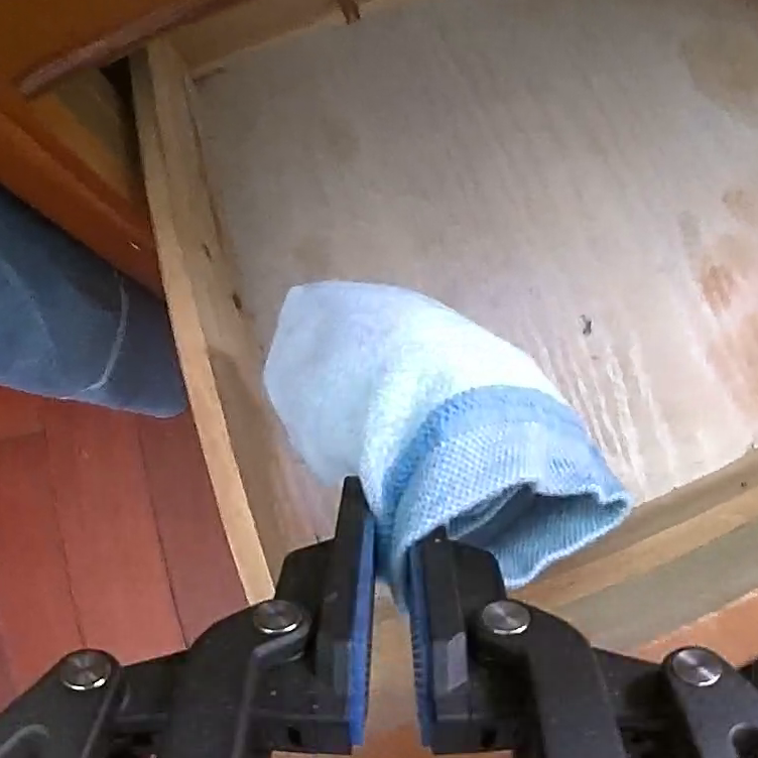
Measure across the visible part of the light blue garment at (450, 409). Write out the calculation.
True size ≈ 4.2 cm
Edge pixels: (354, 475), (527, 357)
Size in the image = sqrt((527 - 354)^2 + (475 - 357)^2) = 209 px
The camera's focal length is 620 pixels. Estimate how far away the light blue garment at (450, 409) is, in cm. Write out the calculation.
Distance = focal length * true size / size in the image = 620 * 4.2 / 209 = 12.5 cm
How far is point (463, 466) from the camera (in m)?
0.102
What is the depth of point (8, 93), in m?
0.143
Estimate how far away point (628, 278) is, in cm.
24.8
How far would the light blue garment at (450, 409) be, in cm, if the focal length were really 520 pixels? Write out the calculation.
Distance = focal length * true size / size in the image = 520 * 4.2 / 209 = 10.4 cm
